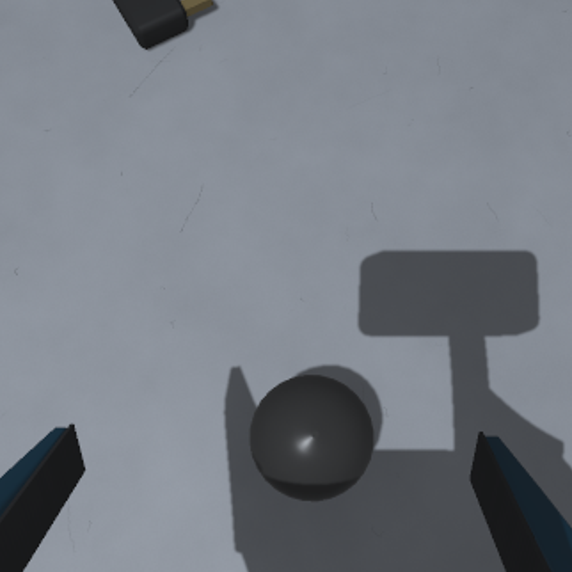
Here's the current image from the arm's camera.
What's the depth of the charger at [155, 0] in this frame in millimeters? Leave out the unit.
261
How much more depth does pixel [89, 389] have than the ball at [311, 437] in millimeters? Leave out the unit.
52
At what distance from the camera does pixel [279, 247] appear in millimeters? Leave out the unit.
233
